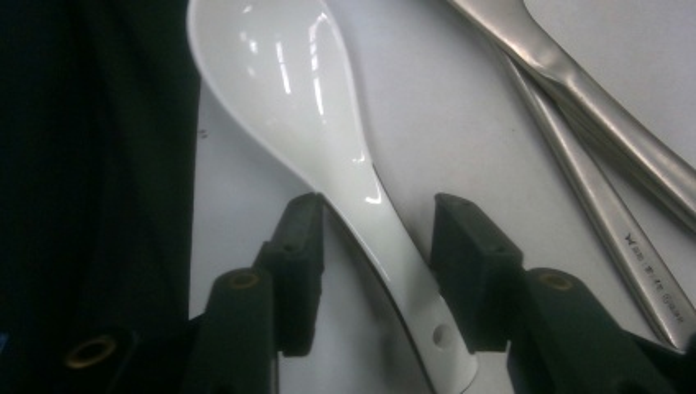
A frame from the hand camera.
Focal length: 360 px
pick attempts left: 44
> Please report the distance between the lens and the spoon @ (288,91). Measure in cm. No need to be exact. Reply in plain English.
The spoon @ (288,91) is at a depth of 10 cm.
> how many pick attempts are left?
44 pick attempts
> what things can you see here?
a glossy white spoon, some metal utensils with long handles, and dark gripper fingers over a pale surface.
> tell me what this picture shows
a dark two-fingered gripper is positioned around the handle of a shiny white spoon on a pale surface, with metal utensils lying off to the right.
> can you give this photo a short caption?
gripper reaching around a white spoon beside some metal utensils.
